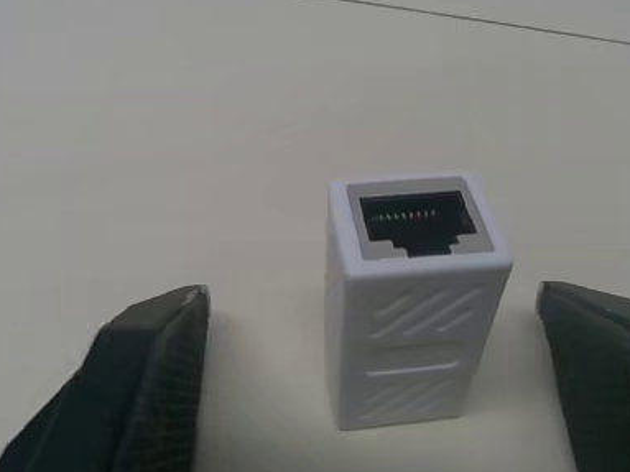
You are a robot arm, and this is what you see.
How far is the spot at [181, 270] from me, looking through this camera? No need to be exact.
0.11 meters
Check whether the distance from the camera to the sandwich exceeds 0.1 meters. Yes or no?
no sandwich in view
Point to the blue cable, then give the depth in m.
not found
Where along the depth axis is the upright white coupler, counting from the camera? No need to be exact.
0.08 meters
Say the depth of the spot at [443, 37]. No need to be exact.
0.17 meters
